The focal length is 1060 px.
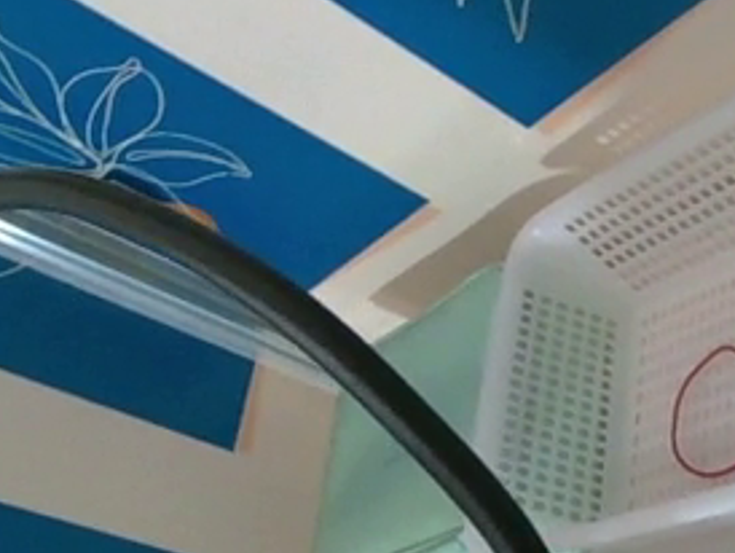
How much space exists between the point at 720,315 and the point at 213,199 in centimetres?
44.4

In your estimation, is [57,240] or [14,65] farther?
[57,240]

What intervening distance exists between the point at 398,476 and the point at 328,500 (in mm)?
104

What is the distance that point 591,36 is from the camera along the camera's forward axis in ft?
2.291

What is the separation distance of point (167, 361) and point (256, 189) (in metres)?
0.209

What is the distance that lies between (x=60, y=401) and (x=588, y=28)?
0.550 metres

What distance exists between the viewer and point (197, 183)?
0.915 metres

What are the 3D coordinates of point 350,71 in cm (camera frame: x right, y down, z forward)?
(-0.9, -14.3, 77.1)

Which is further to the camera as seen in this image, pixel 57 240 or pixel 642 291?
pixel 57 240

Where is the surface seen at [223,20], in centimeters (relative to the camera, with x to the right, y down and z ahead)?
(-9.3, -17.0, 75.4)

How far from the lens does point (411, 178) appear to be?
0.859 m

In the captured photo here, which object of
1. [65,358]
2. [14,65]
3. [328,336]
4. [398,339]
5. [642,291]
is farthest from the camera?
[65,358]

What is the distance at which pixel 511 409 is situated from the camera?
0.708 meters

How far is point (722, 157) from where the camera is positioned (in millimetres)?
648

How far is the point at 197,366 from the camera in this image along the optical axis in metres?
1.033

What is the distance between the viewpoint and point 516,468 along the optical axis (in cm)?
68.9

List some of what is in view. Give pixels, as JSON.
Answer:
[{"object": "black cable", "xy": [505, 543]}]

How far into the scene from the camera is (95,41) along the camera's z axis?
79.8cm
